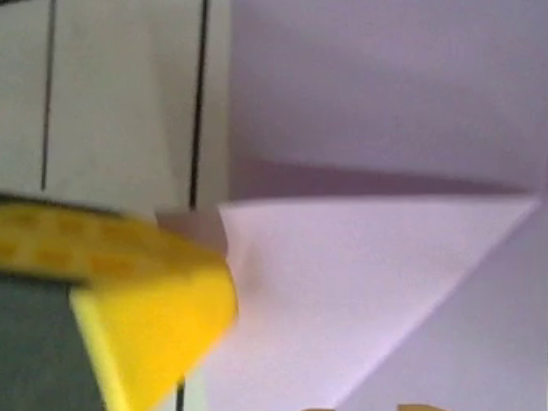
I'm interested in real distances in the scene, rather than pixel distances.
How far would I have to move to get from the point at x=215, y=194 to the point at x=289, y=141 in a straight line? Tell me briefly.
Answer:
About 3.5 centimeters.
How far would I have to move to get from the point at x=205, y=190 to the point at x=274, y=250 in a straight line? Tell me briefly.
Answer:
About 3.6 centimeters.
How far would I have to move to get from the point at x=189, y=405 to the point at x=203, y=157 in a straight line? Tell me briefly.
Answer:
About 8.0 centimeters.
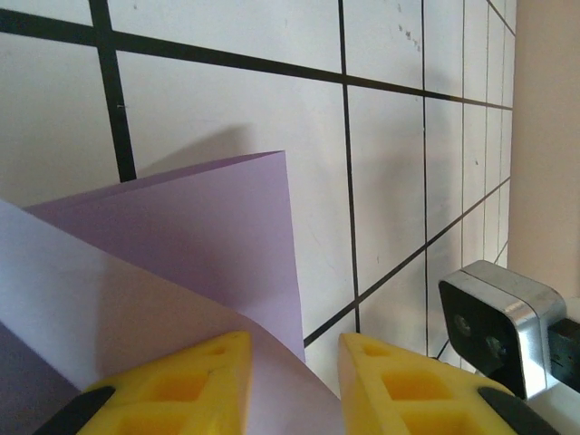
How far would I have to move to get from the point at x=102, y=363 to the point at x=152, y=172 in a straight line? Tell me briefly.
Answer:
About 4.3 centimeters.
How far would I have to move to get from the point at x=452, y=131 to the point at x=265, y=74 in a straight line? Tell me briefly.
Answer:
About 22.0 centimeters.
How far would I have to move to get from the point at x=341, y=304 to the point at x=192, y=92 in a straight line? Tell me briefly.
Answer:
About 10.8 centimeters.
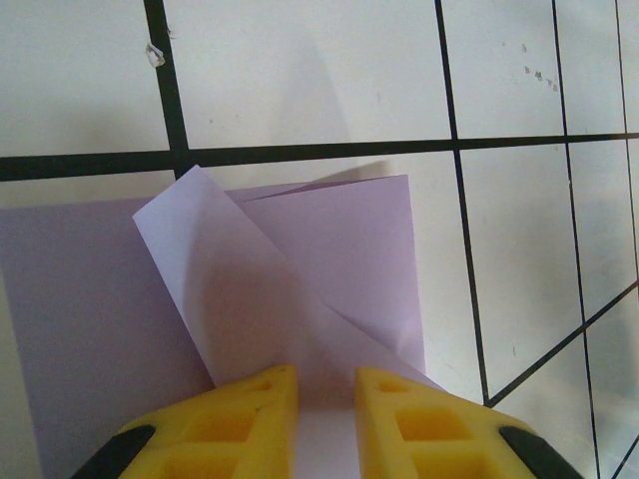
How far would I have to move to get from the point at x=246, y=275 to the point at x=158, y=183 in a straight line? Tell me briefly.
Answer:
About 2.6 centimeters.
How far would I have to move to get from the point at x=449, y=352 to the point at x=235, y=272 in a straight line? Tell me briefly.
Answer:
About 9.0 centimeters.
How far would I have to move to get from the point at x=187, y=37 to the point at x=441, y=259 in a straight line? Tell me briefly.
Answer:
About 10.1 centimeters.
